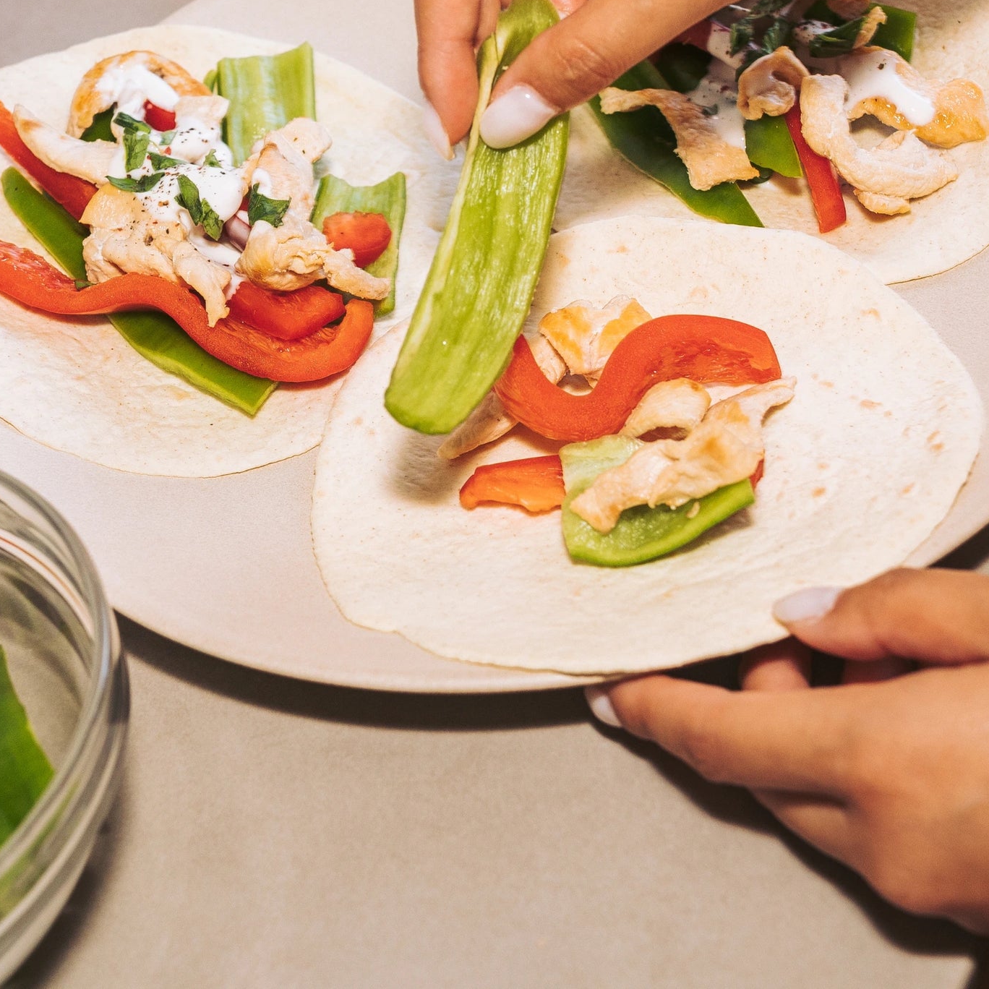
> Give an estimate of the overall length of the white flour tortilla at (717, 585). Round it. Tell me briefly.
I'd guess 0.16 meters.
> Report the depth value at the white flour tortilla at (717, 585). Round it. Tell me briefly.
Around 0.43 meters.
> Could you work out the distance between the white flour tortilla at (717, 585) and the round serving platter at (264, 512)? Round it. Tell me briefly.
roughly 0.12 meters
